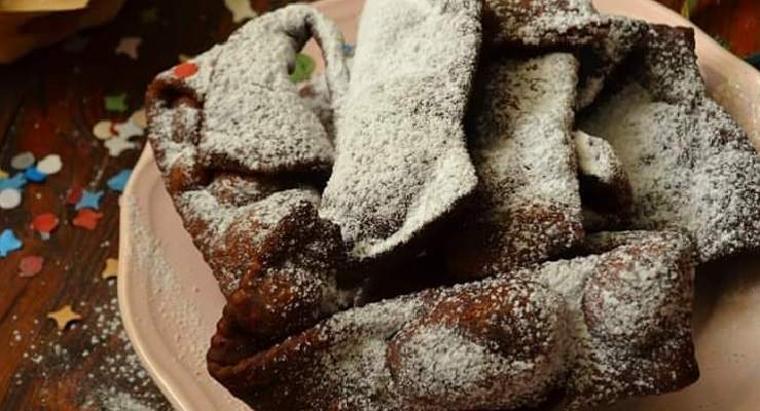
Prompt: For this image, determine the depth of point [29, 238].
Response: 544 millimeters

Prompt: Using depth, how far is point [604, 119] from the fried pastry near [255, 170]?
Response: 101 millimeters

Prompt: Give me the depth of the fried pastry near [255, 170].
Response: 451 millimeters

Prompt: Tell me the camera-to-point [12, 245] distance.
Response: 542 millimeters

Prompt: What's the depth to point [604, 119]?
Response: 470 millimeters

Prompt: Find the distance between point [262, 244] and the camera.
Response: 418 millimeters

